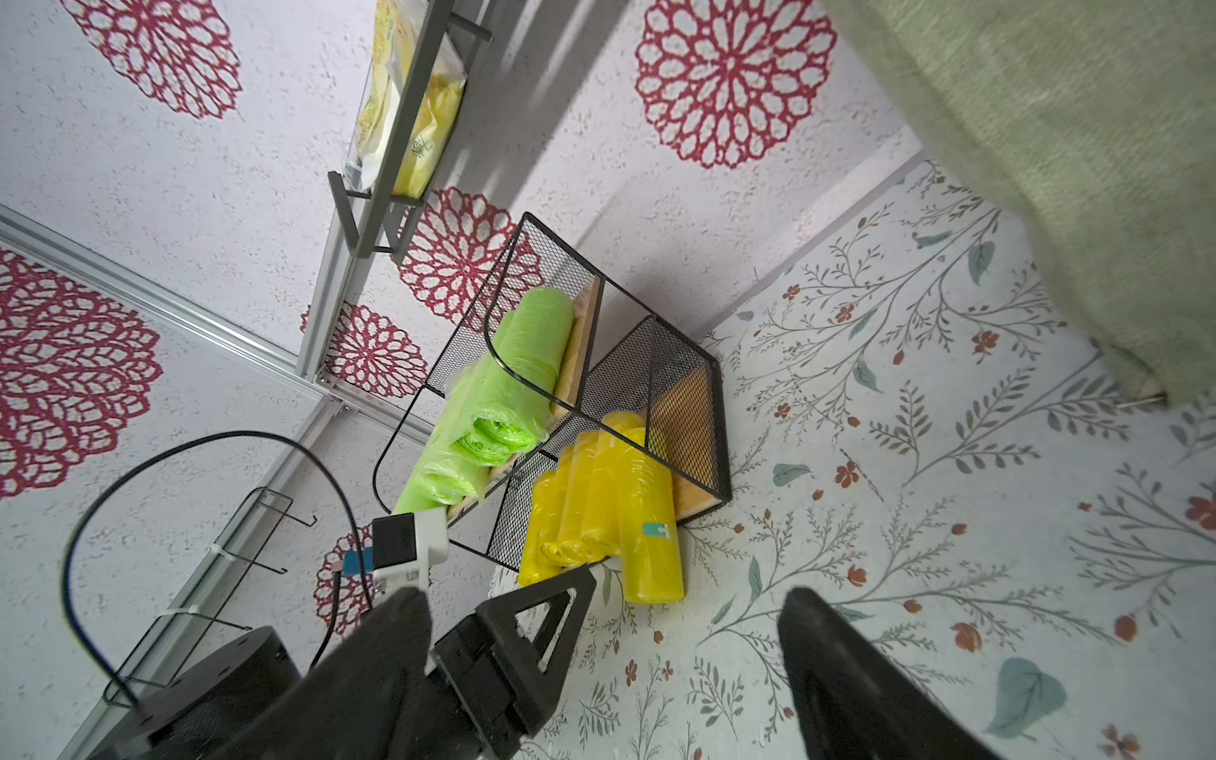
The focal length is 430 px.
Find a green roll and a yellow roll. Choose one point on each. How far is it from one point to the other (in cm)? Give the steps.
Green roll: pixel (504, 429), depth ≈ 32.3 cm
Yellow roll: pixel (652, 568), depth ≈ 35.2 cm
Gap across the image ≈ 16.1 cm
Depth gap = 35.2 - 32.3 = 2.9 cm
Total distance = √(gap across the image² + depth gap²) = √(16.1² + 2.9²) = 16.4 cm
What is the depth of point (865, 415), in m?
0.299
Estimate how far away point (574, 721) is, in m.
0.397
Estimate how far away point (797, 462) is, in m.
0.329
